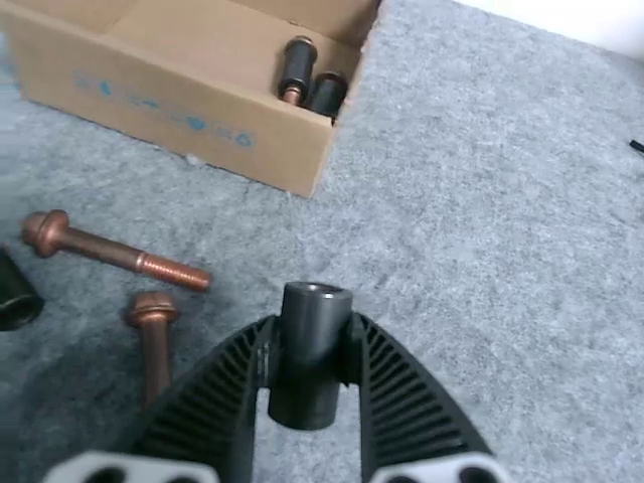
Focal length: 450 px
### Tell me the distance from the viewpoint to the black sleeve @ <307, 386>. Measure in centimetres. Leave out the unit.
12

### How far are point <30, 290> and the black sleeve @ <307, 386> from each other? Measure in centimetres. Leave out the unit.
12

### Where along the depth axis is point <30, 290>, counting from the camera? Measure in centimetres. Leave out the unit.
17

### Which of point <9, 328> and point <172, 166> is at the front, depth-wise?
point <9, 328>

